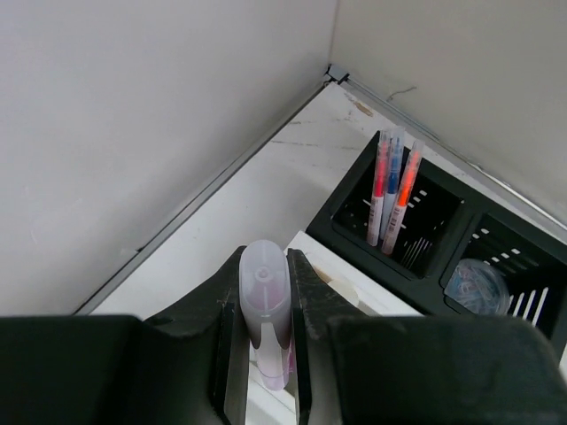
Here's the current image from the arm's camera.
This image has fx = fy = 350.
Straight-line distance, the surface at (400, 199) to the surface at (104, 27) (cm)? Leave out the unit.
23.7
Distance from camera to the surface at (403, 55) minus distance to the surface at (205, 316): what is it (cm)? Leave out the unit.
33.8
Find the depth of the surface at (104, 27). I need it in cm. Leave out the unit.
21.0
Is the surface at (400, 199) out past 10 cm from the camera? True or false?
true
